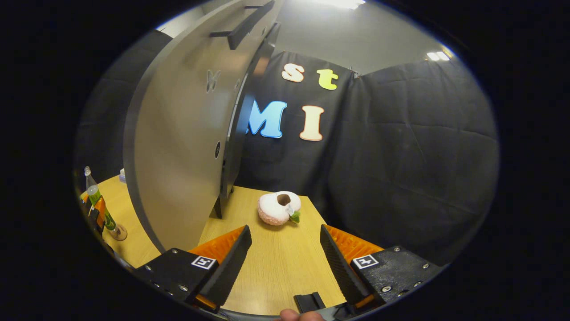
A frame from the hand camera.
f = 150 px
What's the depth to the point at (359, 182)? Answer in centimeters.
Its depth is about 80.8 centimeters.
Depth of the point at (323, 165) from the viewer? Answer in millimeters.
Close to 1024 millimeters.
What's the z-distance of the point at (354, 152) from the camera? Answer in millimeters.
Its depth is about 875 millimeters.
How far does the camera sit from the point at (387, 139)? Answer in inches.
26.5 inches from the camera.
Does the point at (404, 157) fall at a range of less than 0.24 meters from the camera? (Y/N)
N
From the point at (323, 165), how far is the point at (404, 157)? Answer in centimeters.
It comes to 58.5 centimeters.
